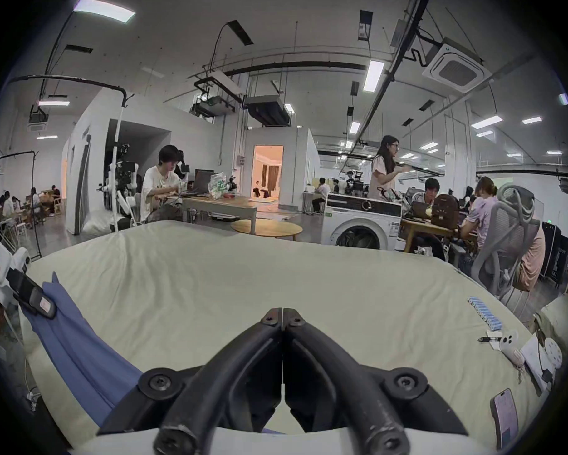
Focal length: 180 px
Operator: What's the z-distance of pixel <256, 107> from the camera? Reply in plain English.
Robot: Looks like 4.44 m.
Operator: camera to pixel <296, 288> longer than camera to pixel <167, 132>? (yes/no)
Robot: no
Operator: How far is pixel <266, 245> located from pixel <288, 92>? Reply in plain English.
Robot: Straight line: 6.89 m.
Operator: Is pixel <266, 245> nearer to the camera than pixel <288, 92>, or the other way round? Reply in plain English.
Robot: It looks like pixel <266, 245> is nearer.
